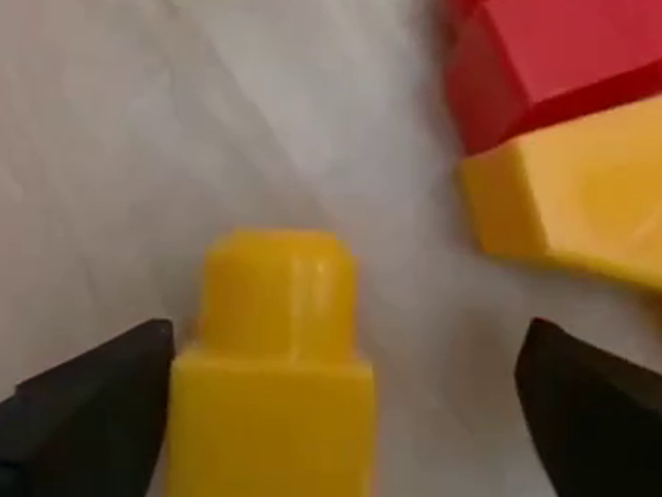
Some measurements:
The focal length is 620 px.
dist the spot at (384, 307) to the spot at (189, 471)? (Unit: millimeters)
60
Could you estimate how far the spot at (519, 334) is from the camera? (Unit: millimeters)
136
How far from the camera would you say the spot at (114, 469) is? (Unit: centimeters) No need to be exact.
8
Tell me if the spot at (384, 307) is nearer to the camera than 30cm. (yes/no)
yes
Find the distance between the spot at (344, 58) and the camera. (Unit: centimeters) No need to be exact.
13
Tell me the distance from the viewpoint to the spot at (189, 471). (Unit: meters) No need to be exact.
0.09
